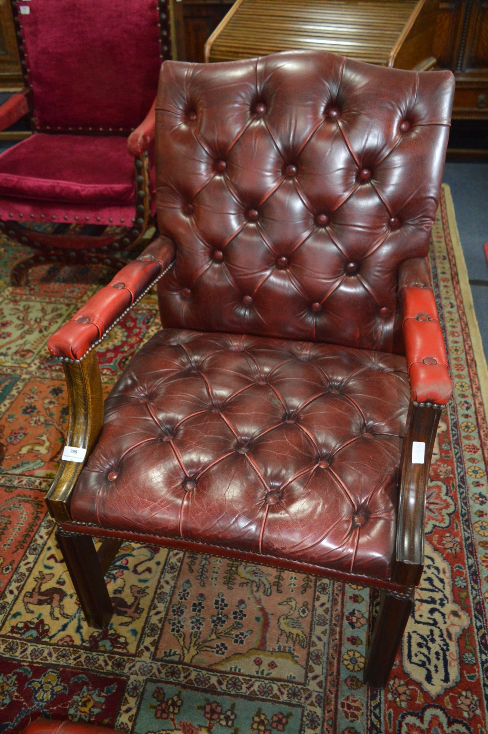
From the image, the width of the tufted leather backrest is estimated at 0.58 meters.
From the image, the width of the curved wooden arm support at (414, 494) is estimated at 0.04 meters.
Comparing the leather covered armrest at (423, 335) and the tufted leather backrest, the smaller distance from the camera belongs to the leather covered armrest.
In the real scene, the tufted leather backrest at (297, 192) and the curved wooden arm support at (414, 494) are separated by 0.64 meters, point to point.
